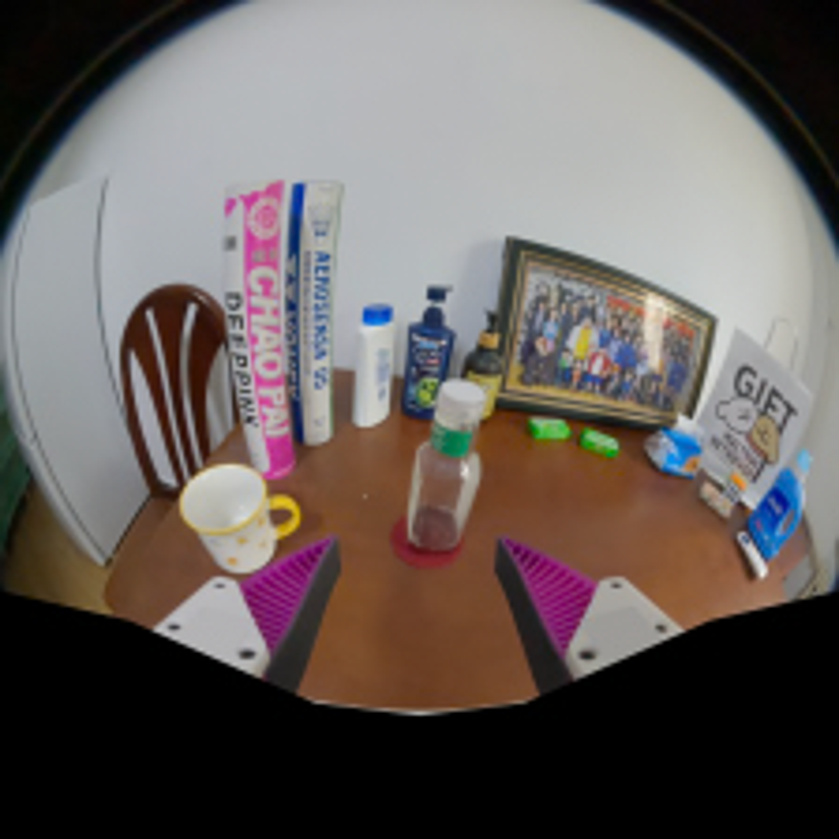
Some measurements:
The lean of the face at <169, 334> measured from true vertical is 8 deg.
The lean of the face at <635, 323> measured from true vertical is 9 deg.
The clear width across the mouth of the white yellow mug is 8.6 cm.
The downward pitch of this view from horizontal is 33 deg.
